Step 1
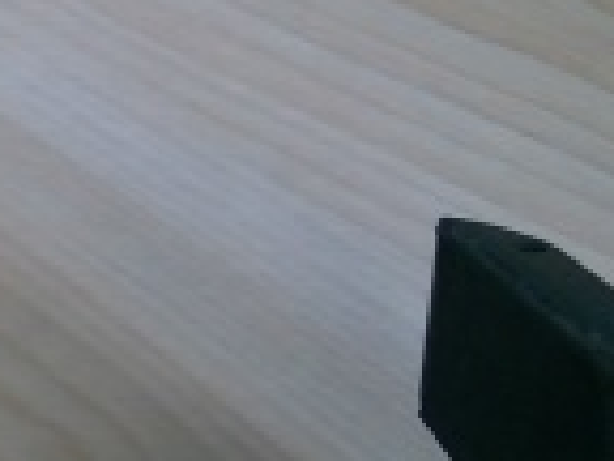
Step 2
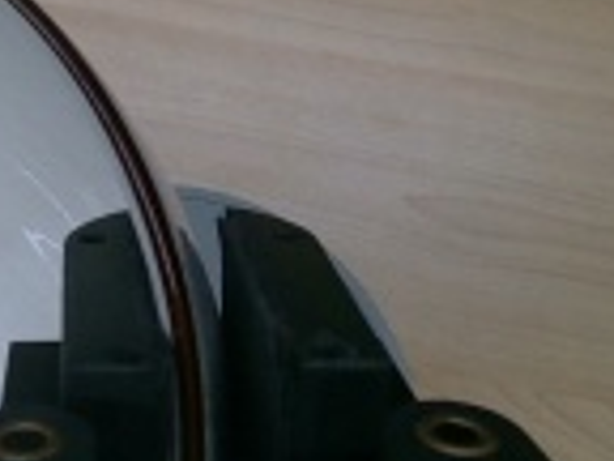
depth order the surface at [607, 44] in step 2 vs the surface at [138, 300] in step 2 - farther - The surface at [607, 44] in step 2
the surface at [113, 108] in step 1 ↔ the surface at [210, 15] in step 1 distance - 2.6 centimetres
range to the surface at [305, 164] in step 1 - 15.6 centimetres
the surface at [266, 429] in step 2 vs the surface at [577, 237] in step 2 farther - The surface at [577, 237] in step 2
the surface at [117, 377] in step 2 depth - 7.5 centimetres
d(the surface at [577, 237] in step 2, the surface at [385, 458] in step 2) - 26.4 centimetres
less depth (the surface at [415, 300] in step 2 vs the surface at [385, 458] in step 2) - The surface at [385, 458] in step 2
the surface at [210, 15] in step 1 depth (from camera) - 16.5 centimetres
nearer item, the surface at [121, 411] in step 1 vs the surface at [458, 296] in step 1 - The surface at [458, 296] in step 1
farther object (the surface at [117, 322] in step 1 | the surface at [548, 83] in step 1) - The surface at [548, 83] in step 1
